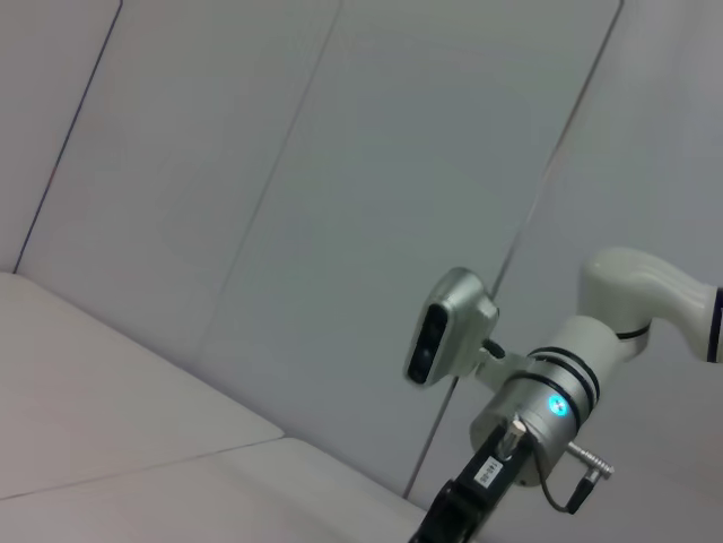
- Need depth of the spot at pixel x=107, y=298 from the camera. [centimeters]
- 104.8 cm
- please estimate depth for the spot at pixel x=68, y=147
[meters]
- 1.095 m
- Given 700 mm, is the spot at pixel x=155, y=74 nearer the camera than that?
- no
